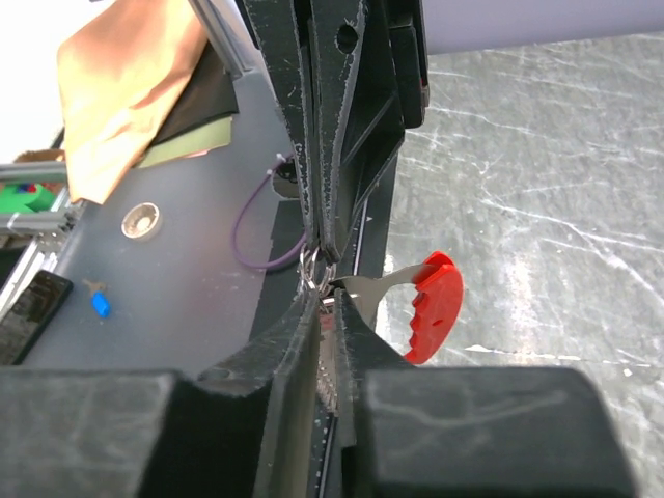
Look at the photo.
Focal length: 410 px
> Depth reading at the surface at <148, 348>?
53.7 centimetres.
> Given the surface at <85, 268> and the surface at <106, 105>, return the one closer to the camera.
The surface at <85, 268>.
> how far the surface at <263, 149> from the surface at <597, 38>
55.1 centimetres.
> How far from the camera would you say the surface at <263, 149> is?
67.1 centimetres.
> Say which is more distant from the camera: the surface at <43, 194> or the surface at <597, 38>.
The surface at <43, 194>.
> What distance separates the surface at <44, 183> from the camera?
77.4 centimetres.
